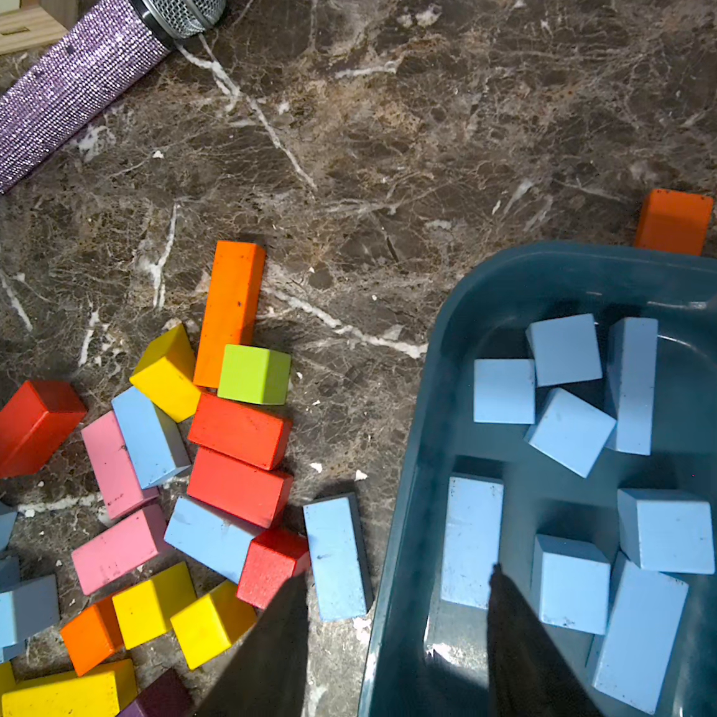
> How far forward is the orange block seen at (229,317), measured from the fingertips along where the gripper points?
Roughly 18.5 cm.
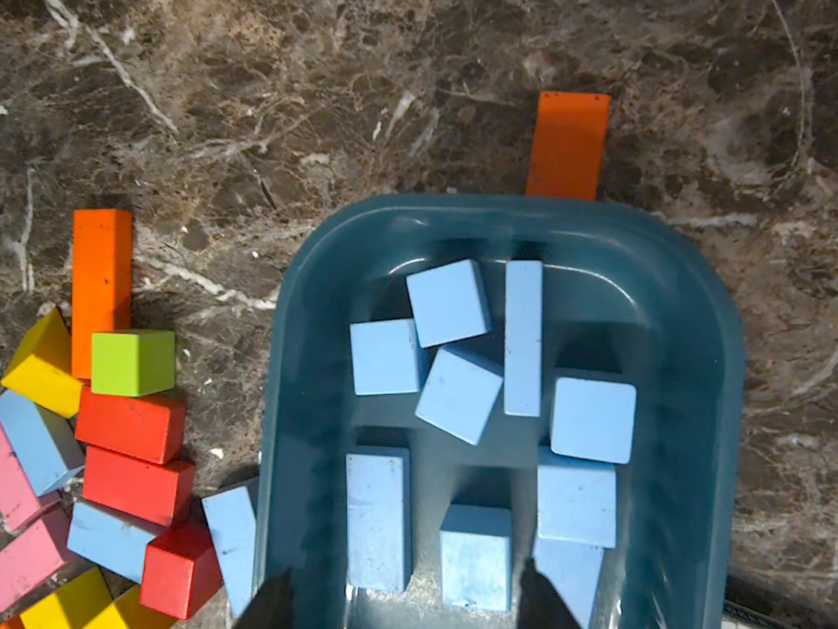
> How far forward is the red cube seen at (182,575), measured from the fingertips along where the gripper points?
Roughly 11.6 cm.
